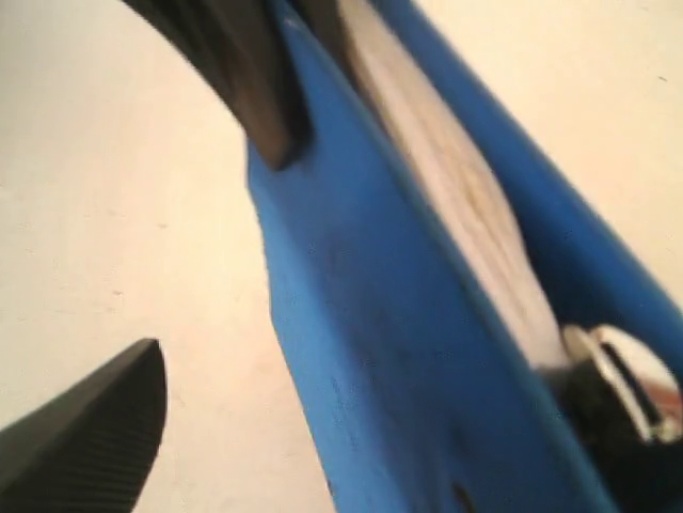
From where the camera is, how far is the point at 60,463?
7.4 cm

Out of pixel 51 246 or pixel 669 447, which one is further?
pixel 51 246

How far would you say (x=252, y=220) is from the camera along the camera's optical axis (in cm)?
33.3

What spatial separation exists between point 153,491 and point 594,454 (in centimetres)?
23.0

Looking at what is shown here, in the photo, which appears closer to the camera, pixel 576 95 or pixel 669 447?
pixel 669 447

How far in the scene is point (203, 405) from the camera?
0.883ft

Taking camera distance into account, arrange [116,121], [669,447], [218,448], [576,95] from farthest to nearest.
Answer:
[116,121], [576,95], [218,448], [669,447]

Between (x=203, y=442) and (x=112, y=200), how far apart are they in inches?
7.84

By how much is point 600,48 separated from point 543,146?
89 millimetres

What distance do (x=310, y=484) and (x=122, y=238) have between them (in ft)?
0.686

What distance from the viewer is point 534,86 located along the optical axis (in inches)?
13.15

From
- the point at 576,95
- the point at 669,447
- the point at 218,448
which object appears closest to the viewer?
the point at 669,447

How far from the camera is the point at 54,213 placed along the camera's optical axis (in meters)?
0.387

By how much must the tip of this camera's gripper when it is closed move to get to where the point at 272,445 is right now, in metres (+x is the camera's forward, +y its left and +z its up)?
(0.128, 0.031, -0.066)

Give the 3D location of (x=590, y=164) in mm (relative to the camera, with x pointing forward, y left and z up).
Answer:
(289, -137, 39)

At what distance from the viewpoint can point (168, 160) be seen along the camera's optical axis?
38.8 cm

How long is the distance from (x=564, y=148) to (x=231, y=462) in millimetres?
242

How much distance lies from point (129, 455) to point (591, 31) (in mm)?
366

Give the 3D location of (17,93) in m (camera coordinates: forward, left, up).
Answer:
(0.501, 0.304, 0.134)

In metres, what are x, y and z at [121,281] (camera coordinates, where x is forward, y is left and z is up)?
(0.332, 0.137, -0.029)

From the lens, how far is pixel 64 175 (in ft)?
1.342

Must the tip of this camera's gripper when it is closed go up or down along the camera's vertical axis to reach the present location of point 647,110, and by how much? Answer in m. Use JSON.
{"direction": "up", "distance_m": 0.102}

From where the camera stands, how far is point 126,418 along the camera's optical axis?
0.314ft

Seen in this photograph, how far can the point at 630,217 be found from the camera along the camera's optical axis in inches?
10.40

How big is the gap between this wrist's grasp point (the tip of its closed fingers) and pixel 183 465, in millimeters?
172

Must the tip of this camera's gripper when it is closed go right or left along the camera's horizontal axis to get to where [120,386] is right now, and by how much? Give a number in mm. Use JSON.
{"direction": "left", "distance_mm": 38}

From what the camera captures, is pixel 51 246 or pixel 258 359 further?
pixel 51 246
